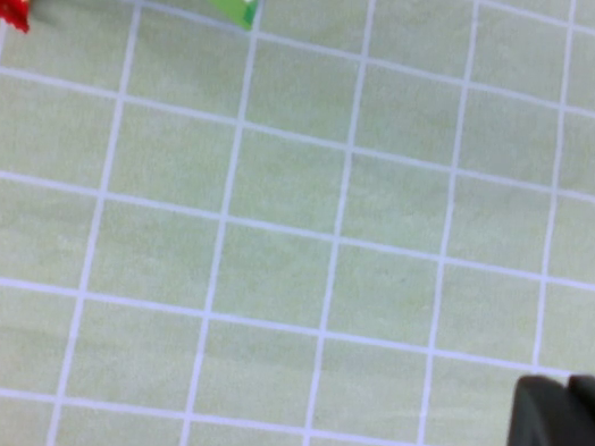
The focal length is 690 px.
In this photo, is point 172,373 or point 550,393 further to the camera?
point 172,373

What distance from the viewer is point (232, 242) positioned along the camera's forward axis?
0.895 ft

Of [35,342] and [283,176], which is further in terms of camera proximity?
[283,176]

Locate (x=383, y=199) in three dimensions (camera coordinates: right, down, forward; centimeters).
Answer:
(3.6, -1.0, 29.0)

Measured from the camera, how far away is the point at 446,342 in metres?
0.288

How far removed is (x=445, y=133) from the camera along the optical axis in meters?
0.300

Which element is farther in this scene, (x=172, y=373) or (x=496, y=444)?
(x=496, y=444)

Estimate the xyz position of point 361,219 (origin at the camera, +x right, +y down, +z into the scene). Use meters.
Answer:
(0.027, -0.001, 0.286)

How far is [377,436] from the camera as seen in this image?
0.906 ft

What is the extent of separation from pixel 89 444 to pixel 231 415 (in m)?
0.053

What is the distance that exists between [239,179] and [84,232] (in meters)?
0.063

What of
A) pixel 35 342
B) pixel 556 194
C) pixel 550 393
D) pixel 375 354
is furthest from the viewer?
pixel 556 194

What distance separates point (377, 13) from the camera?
0.301 metres

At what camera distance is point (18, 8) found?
0.249 m

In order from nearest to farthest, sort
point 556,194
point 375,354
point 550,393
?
point 550,393 < point 375,354 < point 556,194

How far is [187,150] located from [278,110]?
1.62 inches

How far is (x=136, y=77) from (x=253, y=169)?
2.29 inches

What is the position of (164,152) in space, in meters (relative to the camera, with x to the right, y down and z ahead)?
(-0.053, -0.028, 0.272)

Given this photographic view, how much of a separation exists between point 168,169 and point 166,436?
0.102m

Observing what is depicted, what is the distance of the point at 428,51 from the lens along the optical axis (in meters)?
0.304

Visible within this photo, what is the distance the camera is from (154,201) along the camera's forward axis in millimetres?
269

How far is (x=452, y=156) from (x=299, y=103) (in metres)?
0.070

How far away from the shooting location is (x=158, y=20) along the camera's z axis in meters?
0.279
